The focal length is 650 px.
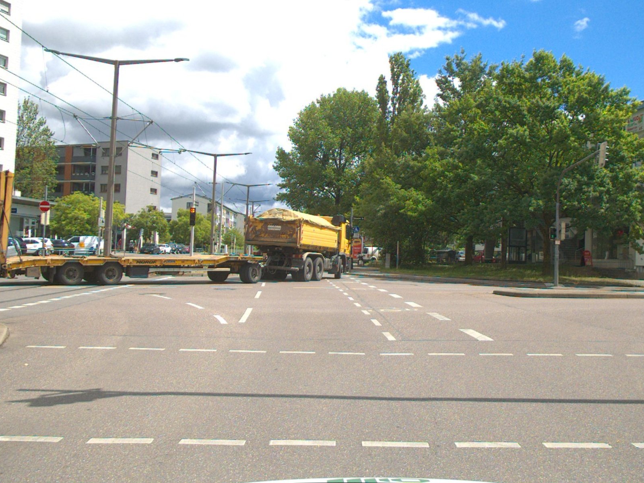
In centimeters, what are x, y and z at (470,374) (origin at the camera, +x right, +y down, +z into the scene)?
(174, 149, 757)

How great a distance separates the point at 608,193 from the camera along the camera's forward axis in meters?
33.2

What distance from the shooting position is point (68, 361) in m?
8.13

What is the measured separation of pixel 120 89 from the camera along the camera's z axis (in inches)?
1222

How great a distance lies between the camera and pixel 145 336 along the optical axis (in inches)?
403

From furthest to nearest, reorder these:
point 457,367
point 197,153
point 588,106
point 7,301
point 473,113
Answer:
point 197,153, point 473,113, point 588,106, point 7,301, point 457,367

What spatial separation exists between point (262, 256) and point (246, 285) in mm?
1637

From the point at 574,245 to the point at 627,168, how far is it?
1810 cm

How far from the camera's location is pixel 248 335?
10625 millimetres

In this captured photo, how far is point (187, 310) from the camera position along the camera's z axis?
14.5 m

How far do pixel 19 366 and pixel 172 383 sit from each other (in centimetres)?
214

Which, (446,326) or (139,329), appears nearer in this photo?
(139,329)

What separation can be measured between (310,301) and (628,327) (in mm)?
8160

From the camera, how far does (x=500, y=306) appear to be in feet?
54.4

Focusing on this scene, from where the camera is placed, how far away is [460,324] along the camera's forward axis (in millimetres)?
12490

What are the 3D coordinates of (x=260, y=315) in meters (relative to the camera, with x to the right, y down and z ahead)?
(-1.28, 1.48, 13.69)

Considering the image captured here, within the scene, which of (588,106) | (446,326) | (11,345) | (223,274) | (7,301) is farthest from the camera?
(588,106)

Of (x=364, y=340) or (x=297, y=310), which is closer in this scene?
(x=364, y=340)

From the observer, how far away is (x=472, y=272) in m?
41.3

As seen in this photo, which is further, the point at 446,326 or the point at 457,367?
the point at 446,326

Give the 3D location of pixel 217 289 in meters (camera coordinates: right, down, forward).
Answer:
(-3.57, 1.54, 22.27)

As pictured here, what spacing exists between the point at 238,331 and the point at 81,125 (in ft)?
76.6

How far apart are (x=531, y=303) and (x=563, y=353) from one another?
28.9 feet
